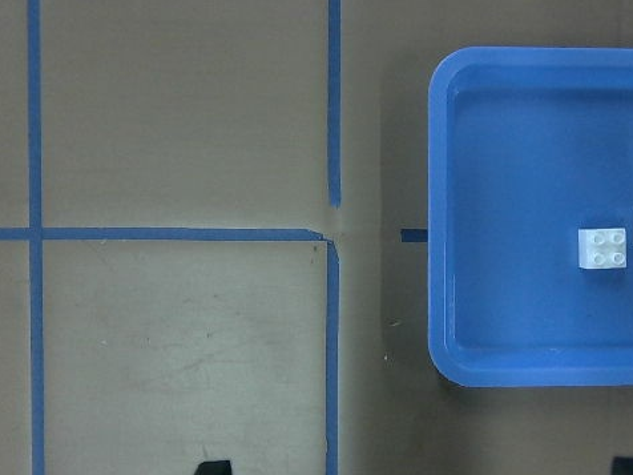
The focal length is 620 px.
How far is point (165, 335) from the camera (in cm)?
50.6
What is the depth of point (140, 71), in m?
0.483
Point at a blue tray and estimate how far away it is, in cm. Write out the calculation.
Position in the image: (552, 141)
Endpoints: (613, 49), (613, 383)
Span in pixels = 383 - 49 = 334 px
Physical span ≈ 25.7 cm
Distance = focal length * physical span / span in pixels = 620 * 25.7 / 334 = 47.7 cm
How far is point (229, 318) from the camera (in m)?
0.506
